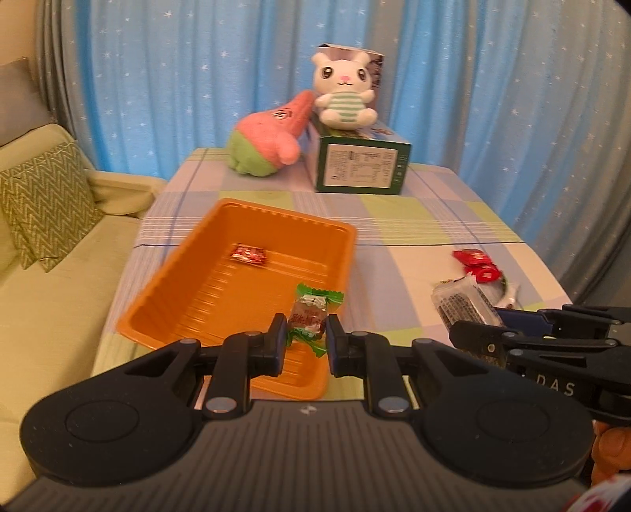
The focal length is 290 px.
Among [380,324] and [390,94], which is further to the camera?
[390,94]

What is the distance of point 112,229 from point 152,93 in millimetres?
551

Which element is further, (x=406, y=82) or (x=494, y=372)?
(x=406, y=82)

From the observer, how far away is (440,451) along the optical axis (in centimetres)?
4.2

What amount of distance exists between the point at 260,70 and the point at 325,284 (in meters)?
0.774

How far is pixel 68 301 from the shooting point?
681mm

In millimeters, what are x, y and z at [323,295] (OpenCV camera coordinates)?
(9, 26, 166)

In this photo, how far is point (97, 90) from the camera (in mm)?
870

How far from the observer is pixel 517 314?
16.8 cm

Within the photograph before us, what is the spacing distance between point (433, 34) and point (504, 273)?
0.747 metres

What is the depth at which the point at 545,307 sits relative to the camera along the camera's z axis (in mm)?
407

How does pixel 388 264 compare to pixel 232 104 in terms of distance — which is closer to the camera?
pixel 388 264

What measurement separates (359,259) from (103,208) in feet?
3.704

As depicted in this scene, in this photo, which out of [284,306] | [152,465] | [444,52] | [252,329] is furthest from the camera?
[444,52]

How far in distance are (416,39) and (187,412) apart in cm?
98.7

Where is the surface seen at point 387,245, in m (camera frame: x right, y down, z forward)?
(0.140, -0.005, 0.504)

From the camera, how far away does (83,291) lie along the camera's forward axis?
0.728m

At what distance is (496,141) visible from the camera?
2.711ft

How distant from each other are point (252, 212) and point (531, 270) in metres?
0.570

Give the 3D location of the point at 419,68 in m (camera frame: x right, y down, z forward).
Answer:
(0.357, -0.575, 0.759)

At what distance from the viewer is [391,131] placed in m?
0.647

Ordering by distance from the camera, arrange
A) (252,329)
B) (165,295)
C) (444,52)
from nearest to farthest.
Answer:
(165,295), (252,329), (444,52)

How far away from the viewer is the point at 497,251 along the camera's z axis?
0.526 metres
